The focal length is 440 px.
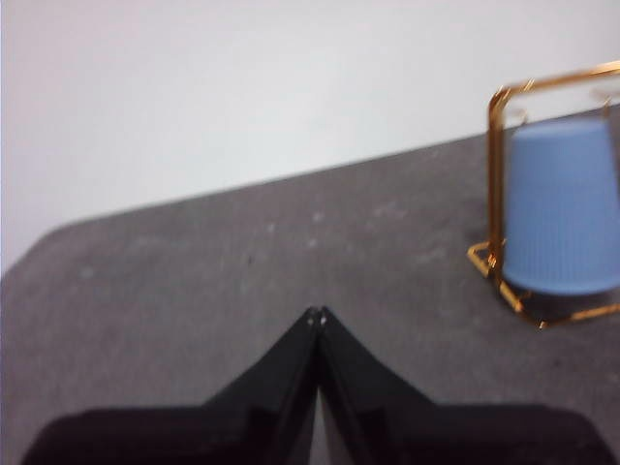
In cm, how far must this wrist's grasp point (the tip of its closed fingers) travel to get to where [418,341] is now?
23.6

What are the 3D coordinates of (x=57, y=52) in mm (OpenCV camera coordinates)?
(-373, -259, 634)

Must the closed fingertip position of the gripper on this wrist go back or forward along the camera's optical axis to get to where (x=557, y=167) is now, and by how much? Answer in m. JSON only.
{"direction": "forward", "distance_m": 0.149}

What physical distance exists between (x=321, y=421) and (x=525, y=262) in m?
0.181

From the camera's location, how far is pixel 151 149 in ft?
2.325

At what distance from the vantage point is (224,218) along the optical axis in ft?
2.080

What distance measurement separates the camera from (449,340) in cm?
34.3

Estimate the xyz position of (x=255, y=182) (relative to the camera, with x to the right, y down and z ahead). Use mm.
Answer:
(-105, -86, 746)

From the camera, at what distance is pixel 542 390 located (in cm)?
28.8

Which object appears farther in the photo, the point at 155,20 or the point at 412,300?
the point at 155,20

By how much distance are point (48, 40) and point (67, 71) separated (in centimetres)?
4.5

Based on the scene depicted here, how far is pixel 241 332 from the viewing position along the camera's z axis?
1.297ft

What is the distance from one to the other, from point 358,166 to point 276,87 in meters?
0.181

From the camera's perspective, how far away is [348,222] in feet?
1.806

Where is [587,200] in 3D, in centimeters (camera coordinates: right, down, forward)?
(17.2, -2.1, 28.1)

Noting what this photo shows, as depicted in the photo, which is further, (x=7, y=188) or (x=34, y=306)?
(x=7, y=188)

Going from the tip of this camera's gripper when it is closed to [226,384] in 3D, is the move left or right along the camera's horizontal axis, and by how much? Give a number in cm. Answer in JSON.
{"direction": "left", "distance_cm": 7.1}

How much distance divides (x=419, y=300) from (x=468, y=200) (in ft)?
0.685

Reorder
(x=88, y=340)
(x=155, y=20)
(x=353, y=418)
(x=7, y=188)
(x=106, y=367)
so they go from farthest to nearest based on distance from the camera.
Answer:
(x=7, y=188), (x=155, y=20), (x=88, y=340), (x=106, y=367), (x=353, y=418)

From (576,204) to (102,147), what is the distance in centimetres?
66.3

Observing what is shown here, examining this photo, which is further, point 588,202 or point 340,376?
point 588,202

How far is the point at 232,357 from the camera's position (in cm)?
36.8

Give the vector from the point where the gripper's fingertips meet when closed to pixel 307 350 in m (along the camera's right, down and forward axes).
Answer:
(-0.002, 0.001, -0.027)

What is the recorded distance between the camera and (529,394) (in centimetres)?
28.7

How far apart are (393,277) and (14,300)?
0.447 metres

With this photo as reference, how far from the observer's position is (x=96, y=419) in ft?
0.182

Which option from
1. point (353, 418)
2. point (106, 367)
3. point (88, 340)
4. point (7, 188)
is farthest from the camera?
point (7, 188)
